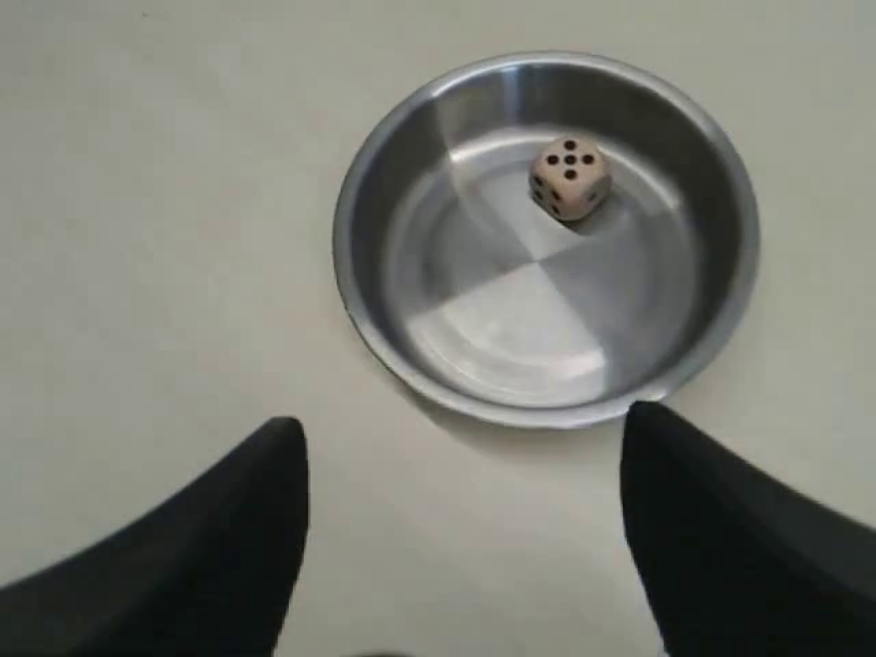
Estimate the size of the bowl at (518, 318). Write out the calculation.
Actual span ≈ 17.7 cm
Edge pixels: (335, 231), (757, 247)
Apparent span = sqrt((757 - 335)^2 + (247 - 231)^2) = 422 px
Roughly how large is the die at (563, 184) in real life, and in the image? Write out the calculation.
Actual span ≈ 3.7 cm
Edge pixels: (542, 206), (599, 149)
Apparent span = sqrt((599 - 542)^2 + (206 - 149)^2) = 81 px
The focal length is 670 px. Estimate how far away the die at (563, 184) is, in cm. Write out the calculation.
Depth = focal length * actual span / apparent span = 670 * 3.7 / 81 = 30.6 cm
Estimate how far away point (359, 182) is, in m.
0.31
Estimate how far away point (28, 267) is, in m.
0.37
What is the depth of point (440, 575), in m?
0.28
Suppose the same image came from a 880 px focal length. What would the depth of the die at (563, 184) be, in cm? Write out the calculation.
Depth = focal length * actual span / apparent span = 880 * 3.7 / 81 = 40.2 cm
